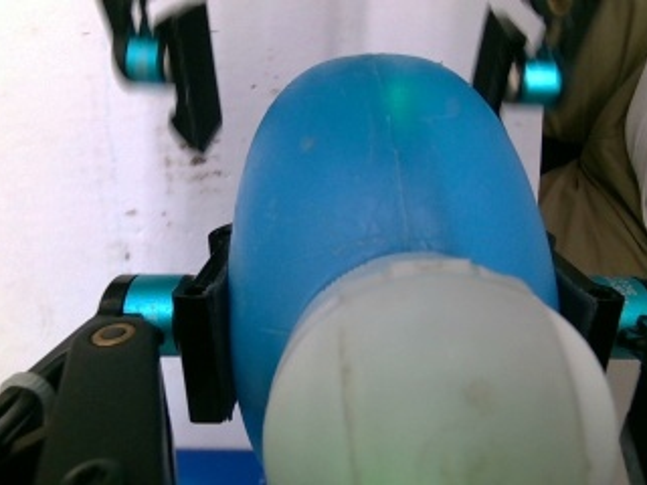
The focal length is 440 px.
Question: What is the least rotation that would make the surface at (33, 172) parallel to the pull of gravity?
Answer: 90°

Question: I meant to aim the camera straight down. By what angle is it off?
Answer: 7°

